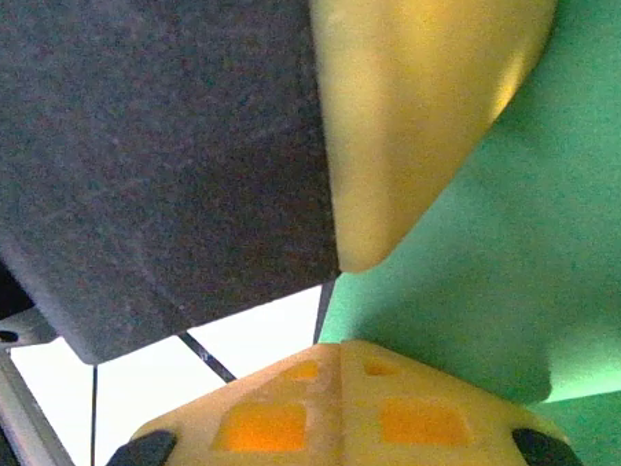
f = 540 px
in-plane offset from the gripper axis to the green paper located at (601, 222) (millimeters; positive means left and down): (-31, -38)
the green paper located at (601, 222) distance from lens (millimeters): 65
